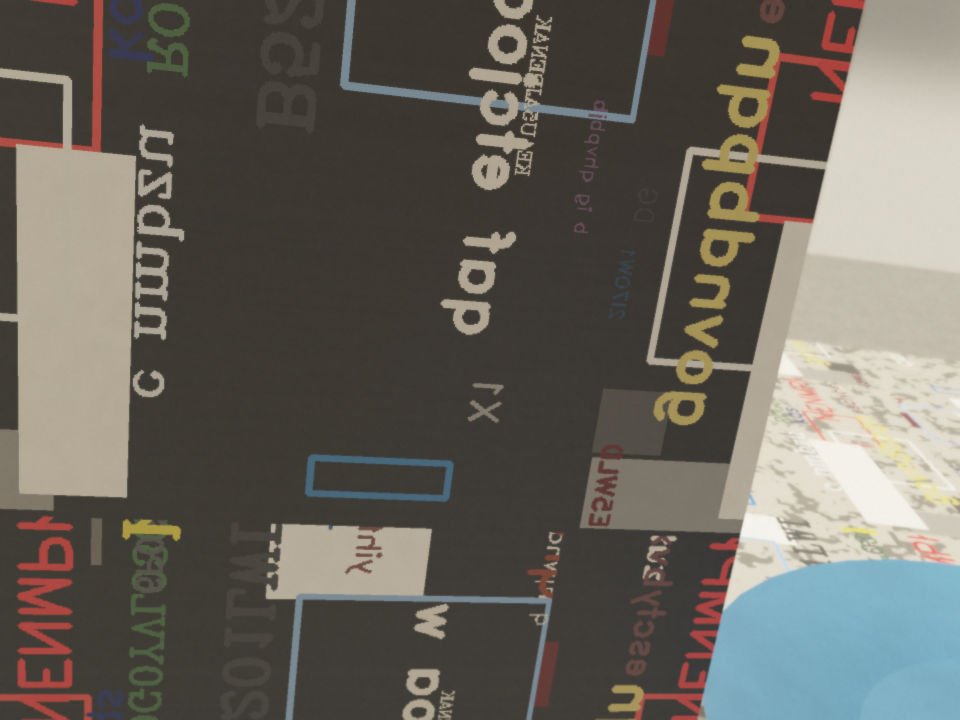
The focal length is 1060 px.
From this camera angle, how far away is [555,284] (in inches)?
9.65

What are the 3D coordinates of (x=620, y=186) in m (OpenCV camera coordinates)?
(0.032, -0.039, 0.240)

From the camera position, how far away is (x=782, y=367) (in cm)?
77.3

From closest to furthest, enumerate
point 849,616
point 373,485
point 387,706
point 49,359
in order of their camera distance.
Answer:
1. point 49,359
2. point 373,485
3. point 387,706
4. point 849,616

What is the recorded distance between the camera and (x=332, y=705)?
27.3 cm

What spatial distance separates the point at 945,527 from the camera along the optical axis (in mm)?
543

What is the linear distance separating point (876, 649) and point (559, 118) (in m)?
0.276

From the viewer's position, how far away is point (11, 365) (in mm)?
229

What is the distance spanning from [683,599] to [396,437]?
0.092 m

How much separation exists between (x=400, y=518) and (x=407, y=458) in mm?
16

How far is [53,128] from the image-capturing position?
0.215m

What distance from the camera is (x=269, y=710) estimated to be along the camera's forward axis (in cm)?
27.0

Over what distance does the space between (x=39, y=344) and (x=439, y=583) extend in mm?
110

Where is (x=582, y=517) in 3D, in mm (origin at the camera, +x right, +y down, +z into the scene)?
(26, 40, 267)

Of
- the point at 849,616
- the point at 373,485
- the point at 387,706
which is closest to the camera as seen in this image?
the point at 373,485

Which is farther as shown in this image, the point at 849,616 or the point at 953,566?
the point at 953,566

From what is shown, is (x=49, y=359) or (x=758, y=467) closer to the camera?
(x=49, y=359)

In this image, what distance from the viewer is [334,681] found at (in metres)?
0.271

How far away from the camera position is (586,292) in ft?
0.811

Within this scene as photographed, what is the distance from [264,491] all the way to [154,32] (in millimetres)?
104

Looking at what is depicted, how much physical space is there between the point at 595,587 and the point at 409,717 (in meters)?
0.060

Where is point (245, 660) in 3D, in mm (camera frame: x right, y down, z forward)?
(-58, 75, 264)

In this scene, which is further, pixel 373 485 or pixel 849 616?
pixel 849 616
